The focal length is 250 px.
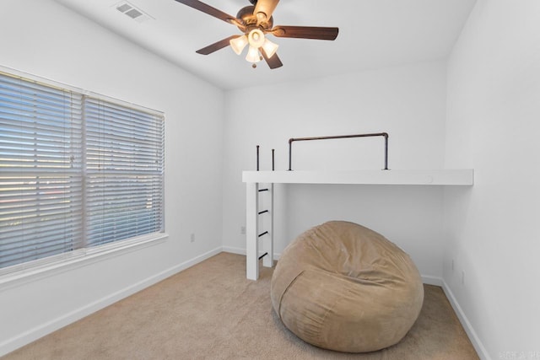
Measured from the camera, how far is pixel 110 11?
2.09 metres

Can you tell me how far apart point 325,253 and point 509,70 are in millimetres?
1782

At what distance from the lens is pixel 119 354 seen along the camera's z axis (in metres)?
1.75

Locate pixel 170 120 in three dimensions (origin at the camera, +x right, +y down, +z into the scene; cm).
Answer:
(-122, -74, 307)

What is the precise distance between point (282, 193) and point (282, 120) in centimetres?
106

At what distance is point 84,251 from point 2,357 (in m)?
0.79

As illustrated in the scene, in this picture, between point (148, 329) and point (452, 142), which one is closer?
point (148, 329)

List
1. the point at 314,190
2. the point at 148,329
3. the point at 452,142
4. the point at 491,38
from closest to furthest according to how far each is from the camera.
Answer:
the point at 491,38
the point at 148,329
the point at 452,142
the point at 314,190

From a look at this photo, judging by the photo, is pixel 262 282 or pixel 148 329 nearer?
pixel 148 329

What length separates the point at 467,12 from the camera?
2049 mm

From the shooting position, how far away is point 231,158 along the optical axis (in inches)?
157

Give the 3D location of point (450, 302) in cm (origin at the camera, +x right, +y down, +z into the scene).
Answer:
(179, 121, 248)

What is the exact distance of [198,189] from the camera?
354 cm

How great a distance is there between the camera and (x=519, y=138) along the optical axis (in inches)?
53.4

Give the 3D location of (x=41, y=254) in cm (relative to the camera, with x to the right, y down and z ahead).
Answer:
(-179, 58, 196)

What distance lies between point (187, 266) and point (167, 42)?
8.82 ft

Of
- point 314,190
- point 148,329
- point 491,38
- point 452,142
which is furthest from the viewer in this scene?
point 314,190

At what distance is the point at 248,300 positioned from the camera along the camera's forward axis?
2496 mm

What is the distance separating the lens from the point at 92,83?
7.38 feet

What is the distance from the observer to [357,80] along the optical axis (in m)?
3.21

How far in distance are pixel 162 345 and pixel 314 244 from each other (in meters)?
1.45

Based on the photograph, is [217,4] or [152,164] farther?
[152,164]

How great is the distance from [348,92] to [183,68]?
215cm
